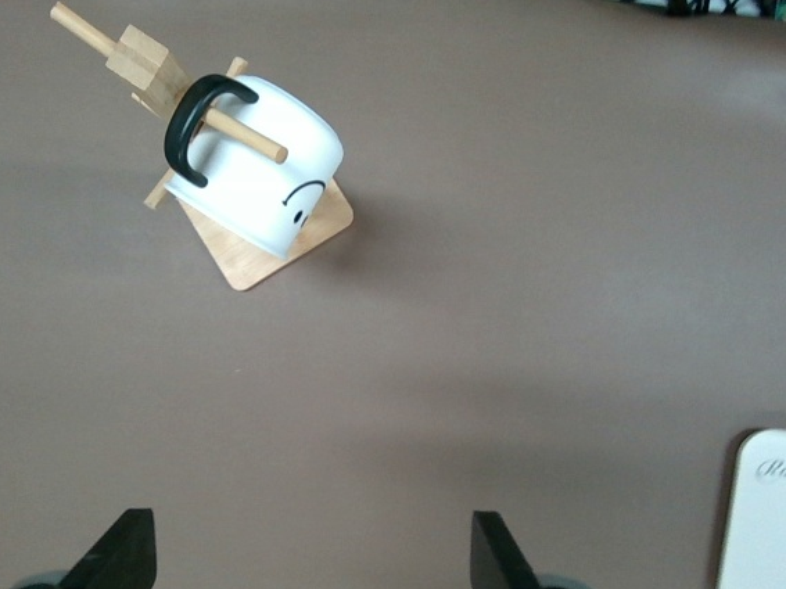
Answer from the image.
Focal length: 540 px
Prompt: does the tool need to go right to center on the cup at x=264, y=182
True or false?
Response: False

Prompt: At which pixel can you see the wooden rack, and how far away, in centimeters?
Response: x=139, y=65, 27.0 cm

